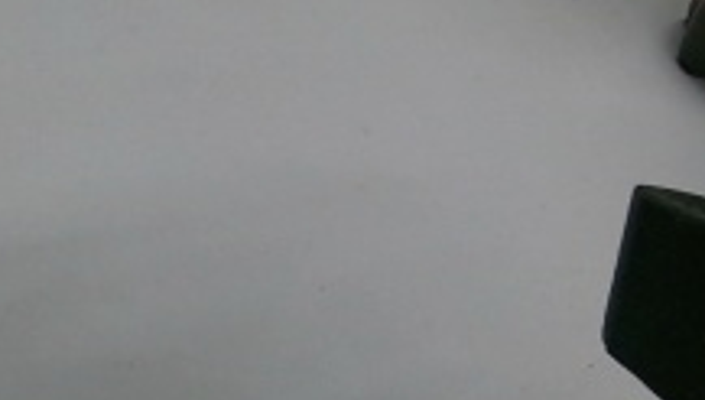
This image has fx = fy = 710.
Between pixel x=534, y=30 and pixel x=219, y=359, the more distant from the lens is pixel x=534, y=30.
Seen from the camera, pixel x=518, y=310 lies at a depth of 0.17 m.
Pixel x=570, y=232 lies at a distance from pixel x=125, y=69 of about 0.12 m.
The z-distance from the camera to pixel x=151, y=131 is 0.16 m.
